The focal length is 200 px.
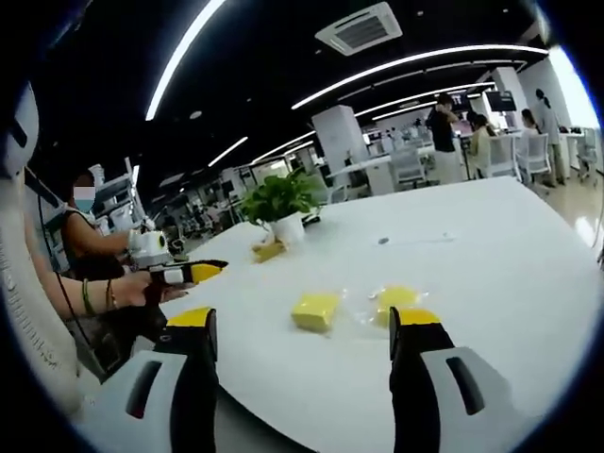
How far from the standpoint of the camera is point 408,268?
44.7 cm

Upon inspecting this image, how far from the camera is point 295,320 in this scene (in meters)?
0.396

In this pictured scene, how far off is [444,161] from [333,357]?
3.147m

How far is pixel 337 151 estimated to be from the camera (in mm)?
5056

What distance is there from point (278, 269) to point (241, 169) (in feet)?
18.592

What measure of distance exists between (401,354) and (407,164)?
3.329 meters

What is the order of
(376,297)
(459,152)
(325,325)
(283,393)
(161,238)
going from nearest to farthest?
1. (283,393)
2. (161,238)
3. (325,325)
4. (376,297)
5. (459,152)

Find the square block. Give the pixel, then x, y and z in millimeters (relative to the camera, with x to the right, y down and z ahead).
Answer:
[315,309], at (25, 178, 383)

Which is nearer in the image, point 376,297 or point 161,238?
point 161,238

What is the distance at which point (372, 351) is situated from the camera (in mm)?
274

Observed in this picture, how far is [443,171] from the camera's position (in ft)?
7.924

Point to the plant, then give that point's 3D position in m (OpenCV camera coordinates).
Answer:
(281, 203), at (-0.091, -0.083, 0.832)

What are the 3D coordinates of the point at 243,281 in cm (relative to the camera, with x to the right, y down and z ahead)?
(-22.8, 22.5, 71.7)

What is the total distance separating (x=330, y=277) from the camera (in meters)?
0.548

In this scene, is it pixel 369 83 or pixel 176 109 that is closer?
pixel 176 109

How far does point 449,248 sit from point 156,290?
689 mm

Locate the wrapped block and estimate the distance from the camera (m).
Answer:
(396,298), 0.326 m

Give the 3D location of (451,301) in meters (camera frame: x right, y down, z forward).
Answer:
(0.288, 0.153, 0.285)

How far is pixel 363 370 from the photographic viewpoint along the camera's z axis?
24.3cm

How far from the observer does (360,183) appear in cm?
424.9
